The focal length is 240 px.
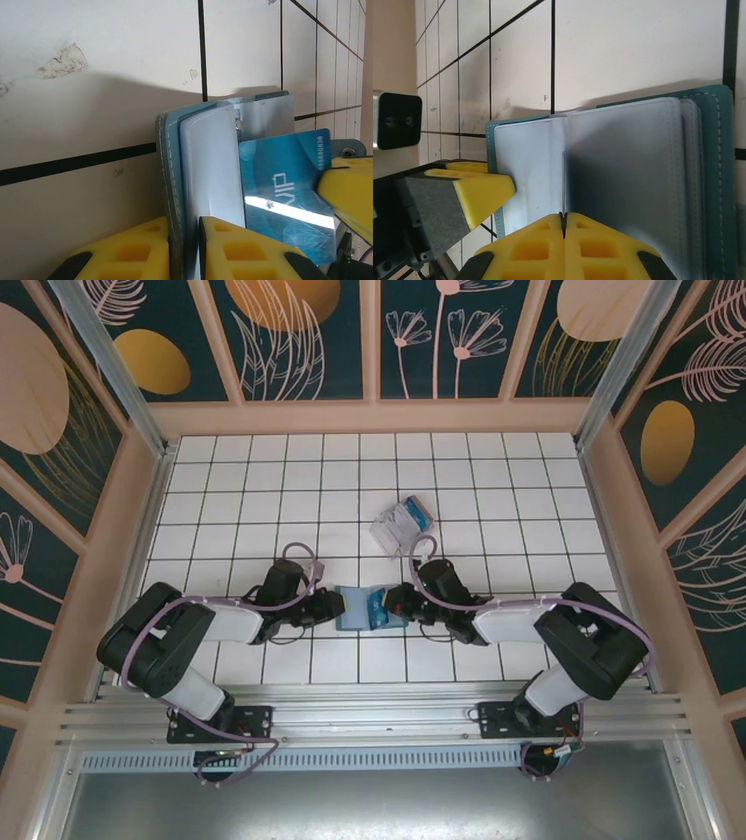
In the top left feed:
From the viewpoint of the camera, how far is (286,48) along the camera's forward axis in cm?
19.0

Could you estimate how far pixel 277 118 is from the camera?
6.14 inches

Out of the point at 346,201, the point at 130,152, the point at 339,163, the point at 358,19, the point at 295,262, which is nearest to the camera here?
the point at 295,262

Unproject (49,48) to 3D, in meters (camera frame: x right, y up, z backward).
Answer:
(-0.038, 0.025, -0.064)

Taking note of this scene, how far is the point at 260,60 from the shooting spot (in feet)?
0.520

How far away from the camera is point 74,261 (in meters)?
0.059

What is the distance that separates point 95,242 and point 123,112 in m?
0.043

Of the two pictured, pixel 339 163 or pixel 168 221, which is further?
pixel 339 163

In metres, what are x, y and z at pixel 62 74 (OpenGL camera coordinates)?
(-0.036, 0.019, -0.067)

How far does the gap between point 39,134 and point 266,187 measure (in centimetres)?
11.6

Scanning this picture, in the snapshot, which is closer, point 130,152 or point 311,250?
point 130,152

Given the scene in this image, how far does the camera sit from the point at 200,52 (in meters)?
0.112

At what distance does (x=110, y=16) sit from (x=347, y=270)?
1.561 feet

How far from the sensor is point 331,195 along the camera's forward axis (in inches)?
5.16

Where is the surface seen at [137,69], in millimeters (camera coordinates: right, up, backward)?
(-18, 26, -86)

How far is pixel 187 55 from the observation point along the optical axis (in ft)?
0.345

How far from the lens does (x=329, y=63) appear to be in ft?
0.979

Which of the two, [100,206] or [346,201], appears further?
[346,201]

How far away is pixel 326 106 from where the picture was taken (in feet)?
0.978

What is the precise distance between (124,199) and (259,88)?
0.117 m

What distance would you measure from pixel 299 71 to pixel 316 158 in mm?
113

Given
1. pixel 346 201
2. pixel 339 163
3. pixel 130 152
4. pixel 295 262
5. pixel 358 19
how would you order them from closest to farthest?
1. pixel 295 262
2. pixel 130 152
3. pixel 346 201
4. pixel 339 163
5. pixel 358 19

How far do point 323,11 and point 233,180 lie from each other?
0.857ft
